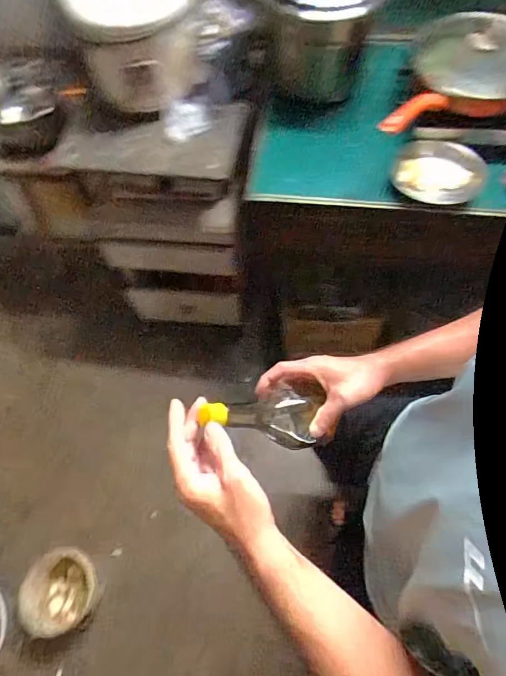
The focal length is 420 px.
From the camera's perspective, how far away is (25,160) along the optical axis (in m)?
1.279

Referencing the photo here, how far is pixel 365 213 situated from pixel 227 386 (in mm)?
1027

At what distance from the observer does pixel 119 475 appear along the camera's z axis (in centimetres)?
156.3

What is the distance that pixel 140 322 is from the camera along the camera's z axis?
64.10 inches

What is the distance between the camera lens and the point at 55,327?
5.590 feet

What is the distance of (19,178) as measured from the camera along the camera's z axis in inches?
52.16

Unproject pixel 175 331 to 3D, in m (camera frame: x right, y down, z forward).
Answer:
(-0.310, -0.026, 1.664)

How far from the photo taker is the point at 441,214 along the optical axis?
3.034 feet

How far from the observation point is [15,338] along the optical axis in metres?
1.834

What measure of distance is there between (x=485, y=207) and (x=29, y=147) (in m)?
1.278

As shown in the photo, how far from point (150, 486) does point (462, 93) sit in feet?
5.048

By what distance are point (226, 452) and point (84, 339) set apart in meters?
1.441

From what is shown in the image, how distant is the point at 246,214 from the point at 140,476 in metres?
1.056

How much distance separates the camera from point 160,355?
1.715m

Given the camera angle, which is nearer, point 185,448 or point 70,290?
point 185,448

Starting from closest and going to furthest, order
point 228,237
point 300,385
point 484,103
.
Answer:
point 300,385 → point 484,103 → point 228,237

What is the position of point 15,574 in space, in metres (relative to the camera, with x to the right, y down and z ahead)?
(-0.826, 0.822, 1.445)

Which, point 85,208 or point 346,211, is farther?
point 85,208

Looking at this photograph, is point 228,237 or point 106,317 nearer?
point 228,237

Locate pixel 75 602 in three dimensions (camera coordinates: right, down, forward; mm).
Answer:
(-582, 868, 1367)

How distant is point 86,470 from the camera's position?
1.520 metres

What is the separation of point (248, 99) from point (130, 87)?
0.317 metres

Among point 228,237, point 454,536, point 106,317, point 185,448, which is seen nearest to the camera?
point 454,536
